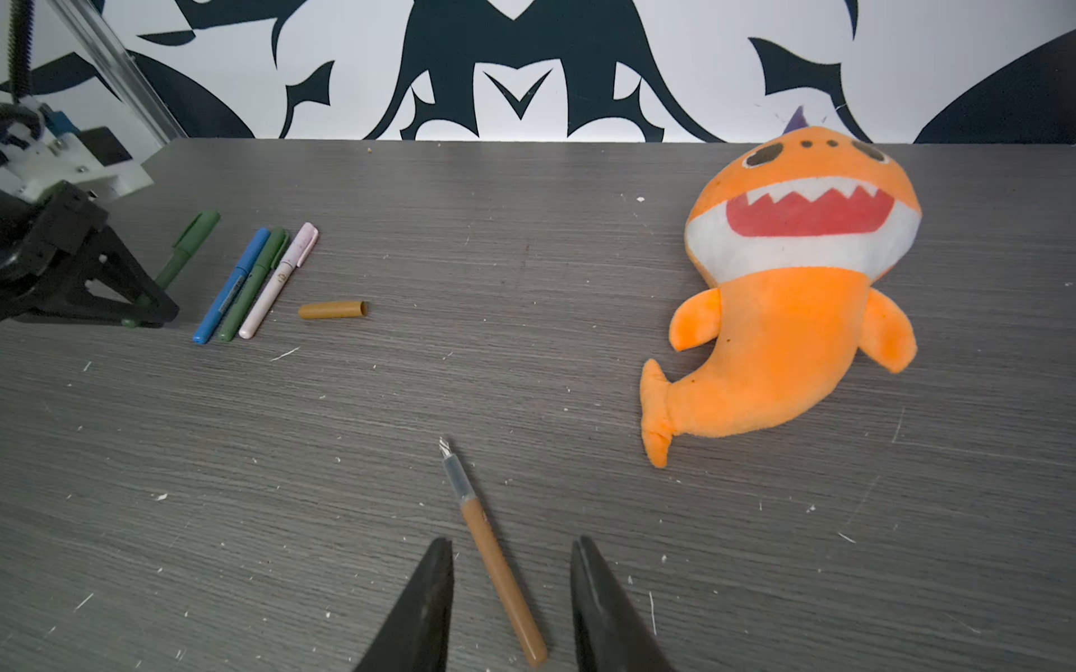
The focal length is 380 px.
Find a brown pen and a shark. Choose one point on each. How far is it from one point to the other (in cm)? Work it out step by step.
Brown pen: pixel (495, 553), depth: about 20.5 cm
Shark: pixel (786, 292), depth: about 21.3 cm
Offset across the image: about 21.3 cm
Depth offset = 21.3 - 20.5 = 0.8 cm
Distance = sqrt(offset across the image^2 + depth offset^2) = sqrt(21.3^2 + 0.8^2) = 21.3 cm
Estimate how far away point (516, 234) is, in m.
0.376
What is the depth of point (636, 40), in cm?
41.2
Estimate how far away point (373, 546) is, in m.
0.223
